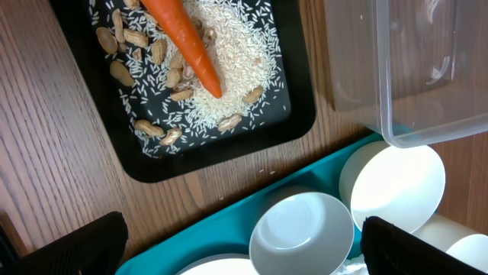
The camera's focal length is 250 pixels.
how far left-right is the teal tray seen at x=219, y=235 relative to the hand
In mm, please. 30 millimetres to the left
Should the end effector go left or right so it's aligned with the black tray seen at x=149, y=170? Left
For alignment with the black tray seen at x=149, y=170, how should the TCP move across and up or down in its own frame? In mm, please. 93 millimetres to the left / 63 millimetres down
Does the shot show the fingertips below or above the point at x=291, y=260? Above
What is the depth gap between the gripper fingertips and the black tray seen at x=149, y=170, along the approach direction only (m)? 0.132 metres
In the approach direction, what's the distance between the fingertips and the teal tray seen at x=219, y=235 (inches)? 5.7 inches
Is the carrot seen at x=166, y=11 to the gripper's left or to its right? Left
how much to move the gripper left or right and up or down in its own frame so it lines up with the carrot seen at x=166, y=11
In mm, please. 62 millimetres to the left / 77 millimetres up
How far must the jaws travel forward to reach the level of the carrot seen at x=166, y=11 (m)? 0.152 metres
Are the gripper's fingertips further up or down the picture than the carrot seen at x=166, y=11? Down
